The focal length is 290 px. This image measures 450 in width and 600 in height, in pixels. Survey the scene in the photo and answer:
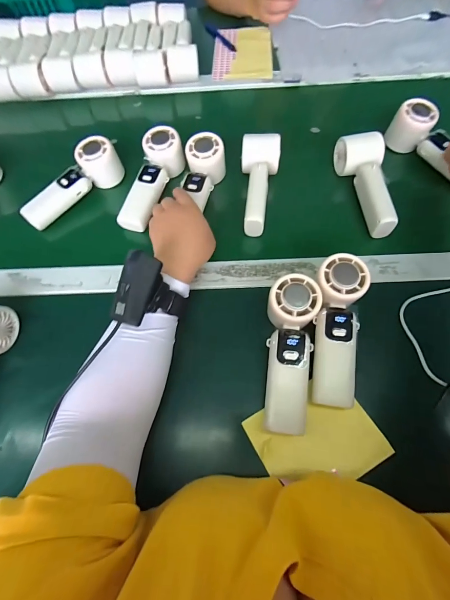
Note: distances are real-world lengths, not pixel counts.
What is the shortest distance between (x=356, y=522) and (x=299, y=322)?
0.17 metres

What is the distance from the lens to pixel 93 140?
1.454 ft

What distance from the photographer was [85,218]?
0.49 meters

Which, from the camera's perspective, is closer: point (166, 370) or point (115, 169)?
point (166, 370)

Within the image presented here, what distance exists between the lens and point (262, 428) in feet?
1.01

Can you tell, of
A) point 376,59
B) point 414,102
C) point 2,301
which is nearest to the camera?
point 2,301

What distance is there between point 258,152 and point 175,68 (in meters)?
0.29

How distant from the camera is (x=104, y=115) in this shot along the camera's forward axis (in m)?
0.63

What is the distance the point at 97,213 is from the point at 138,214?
0.390 ft

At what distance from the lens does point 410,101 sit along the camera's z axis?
445 millimetres

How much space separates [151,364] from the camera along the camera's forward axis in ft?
1.02

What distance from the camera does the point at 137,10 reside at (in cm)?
61.9

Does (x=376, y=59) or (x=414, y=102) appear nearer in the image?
(x=414, y=102)

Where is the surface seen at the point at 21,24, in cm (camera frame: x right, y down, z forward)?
(-41.9, -56.7, 60.6)

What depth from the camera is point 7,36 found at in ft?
1.97

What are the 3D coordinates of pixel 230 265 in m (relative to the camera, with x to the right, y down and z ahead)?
(0.008, -0.047, 0.402)

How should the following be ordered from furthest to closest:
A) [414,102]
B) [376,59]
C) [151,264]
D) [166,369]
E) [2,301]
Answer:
[376,59] → [414,102] → [2,301] → [166,369] → [151,264]

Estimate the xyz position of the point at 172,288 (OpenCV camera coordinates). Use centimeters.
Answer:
(-5.6, -1.2, 31.2)

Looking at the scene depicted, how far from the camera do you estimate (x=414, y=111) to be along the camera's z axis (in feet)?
1.46

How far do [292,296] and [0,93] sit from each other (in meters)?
0.67

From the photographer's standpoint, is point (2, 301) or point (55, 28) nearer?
point (2, 301)

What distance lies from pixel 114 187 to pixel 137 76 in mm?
239

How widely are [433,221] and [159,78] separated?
1.788ft
